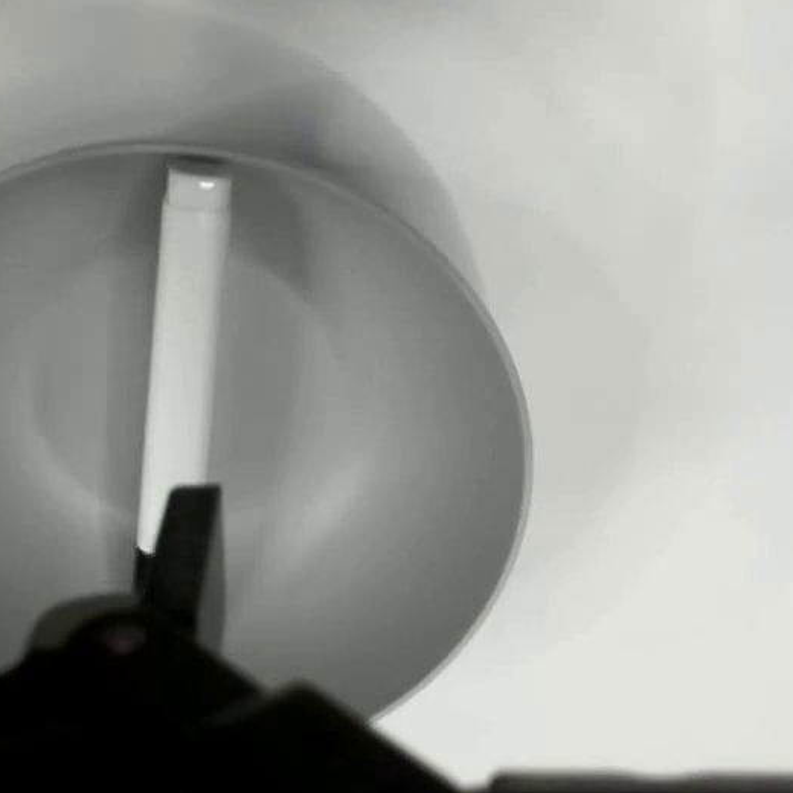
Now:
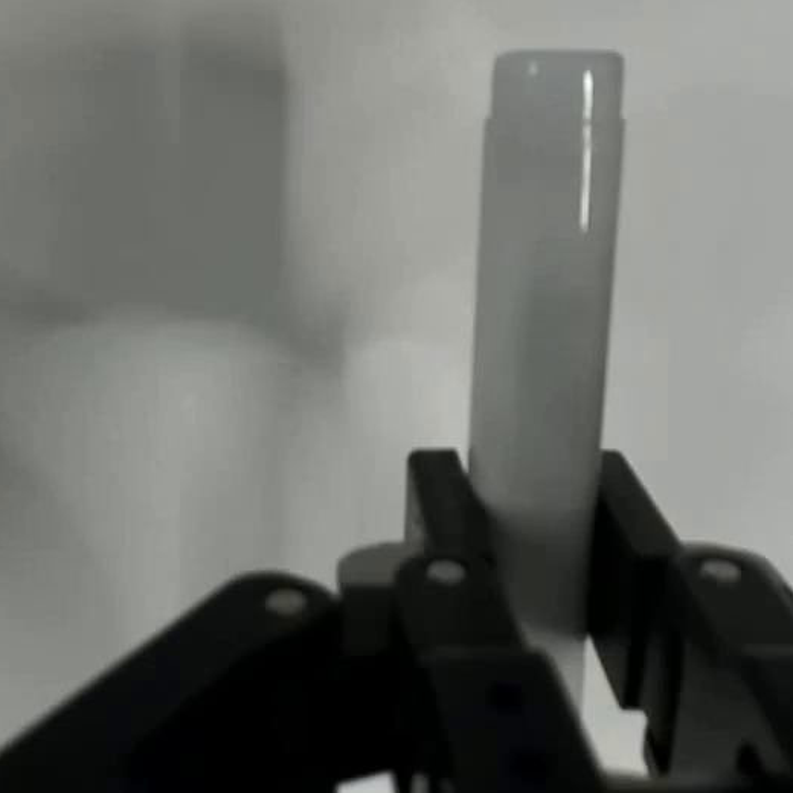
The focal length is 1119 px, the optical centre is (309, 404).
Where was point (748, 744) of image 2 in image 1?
on the gripper
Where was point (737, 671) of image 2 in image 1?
on the gripper
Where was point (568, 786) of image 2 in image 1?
on the gripper
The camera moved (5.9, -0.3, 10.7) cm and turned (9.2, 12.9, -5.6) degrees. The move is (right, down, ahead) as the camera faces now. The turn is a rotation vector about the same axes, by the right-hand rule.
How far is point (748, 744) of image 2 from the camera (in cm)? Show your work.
Match in image 1: it moves with the camera, so can't triangulate
Depth by eye ≈ 9.7 cm
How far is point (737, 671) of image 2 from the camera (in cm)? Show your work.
Match in image 1: it moves with the camera, so can't triangulate
Depth by eye ≈ 10.1 cm
